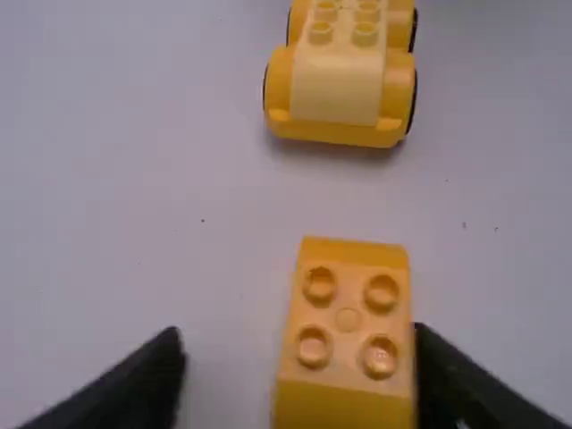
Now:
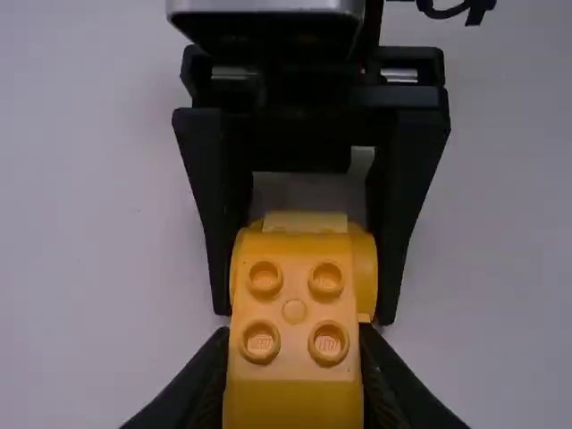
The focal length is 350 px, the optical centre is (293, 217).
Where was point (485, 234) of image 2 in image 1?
[534, 39]
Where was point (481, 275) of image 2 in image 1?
[527, 62]
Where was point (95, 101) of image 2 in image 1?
out of view
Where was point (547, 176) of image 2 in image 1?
out of view
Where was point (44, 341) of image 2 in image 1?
[153, 86]
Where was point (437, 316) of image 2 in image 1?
[484, 84]
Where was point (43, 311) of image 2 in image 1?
[150, 71]
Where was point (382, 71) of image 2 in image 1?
out of view
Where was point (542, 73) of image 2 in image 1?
out of view
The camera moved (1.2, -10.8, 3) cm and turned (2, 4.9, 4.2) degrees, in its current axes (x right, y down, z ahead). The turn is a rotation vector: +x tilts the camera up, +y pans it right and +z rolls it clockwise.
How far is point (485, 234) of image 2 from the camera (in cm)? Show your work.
Same point in image 1: (534, 39)
Lens distortion: small
Without the rotation = (534, 39) rotated by (-2, -4.9, -4.2) degrees = (477, 48)
Shift in y = 48 - 234 = -186 px
Pixels from centre = 48 - 217 = -169 px
Depth = (focal length · move down - pixels from centre · move ahead) / shift = (350 · (-10.8) - (-169) · 3) / (-186) = (-3780 - (-507)) / (-186) = -3273 / (-186) = 17.6 cm
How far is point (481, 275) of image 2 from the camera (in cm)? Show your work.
Same point in image 1: (527, 62)
Lens distortion: small
Without the rotation = (527, 62) rotated by (-2, -4.9, -4.2) degrees = (472, 69)
Shift in y = 69 - 275 = -206 px
Pixels from centre = 69 - 217 = -148 px
Depth = (focal length · move down - pixels from centre · move ahead) / shift = (350 · (-10.8) - (-148) · 3) / (-206) = (-3780 - (-444)) / (-206) = -3336 / (-206) = 16.2 cm
